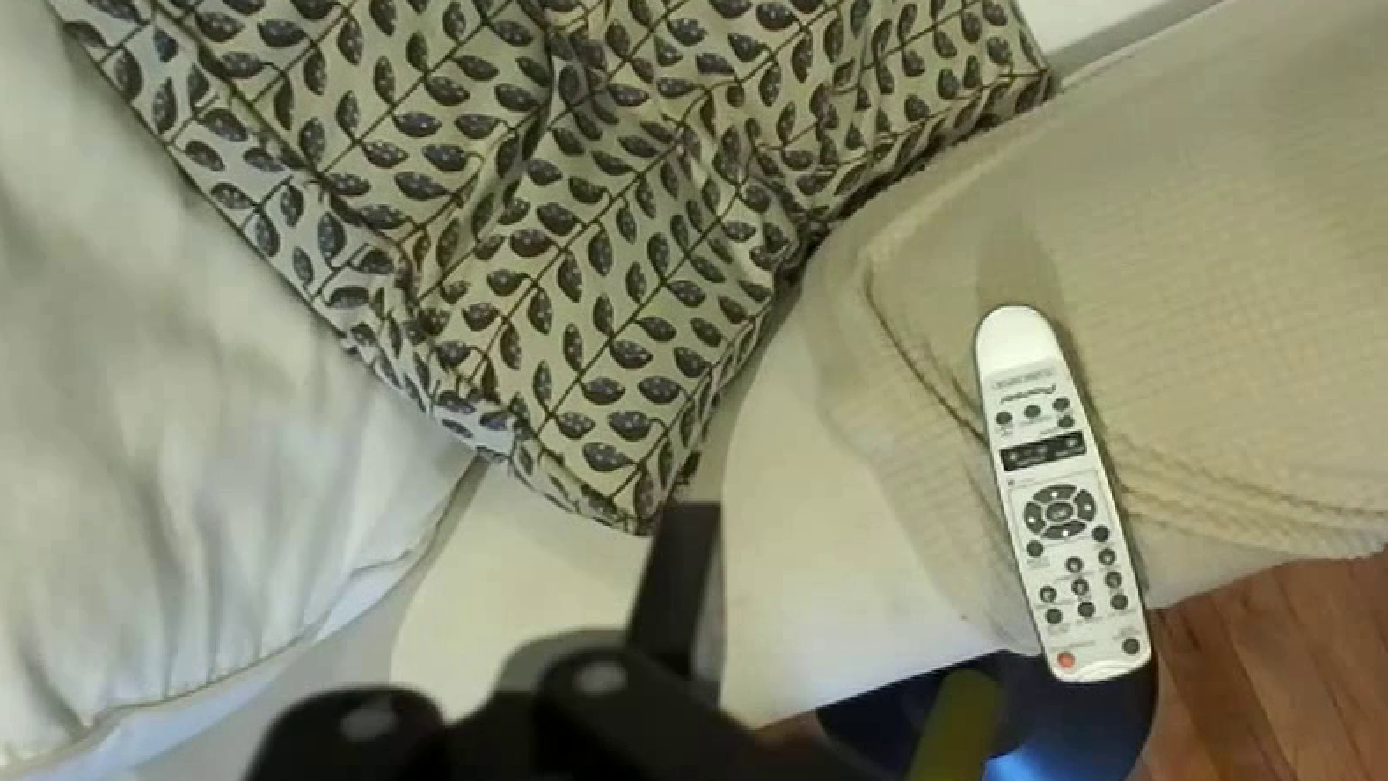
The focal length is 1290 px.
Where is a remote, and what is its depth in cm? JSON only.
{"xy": [1049, 468], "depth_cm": 53.2}
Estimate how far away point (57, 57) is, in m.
0.530
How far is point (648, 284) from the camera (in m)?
0.579
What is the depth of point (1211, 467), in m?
0.540
